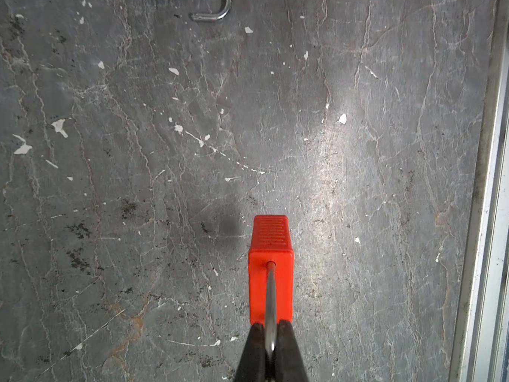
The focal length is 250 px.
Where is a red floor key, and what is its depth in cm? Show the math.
Location: (270, 249)
Endpoints: (248, 269), (293, 269)
Span in pixels = 293 - 248 = 45 px
True span ≈ 2.0 cm
Distance = focal length * true span / span in pixels = 250 * 2.0 / 45 = 11.1 cm
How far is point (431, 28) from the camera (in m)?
0.225
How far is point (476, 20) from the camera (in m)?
0.237
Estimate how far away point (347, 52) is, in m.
0.207
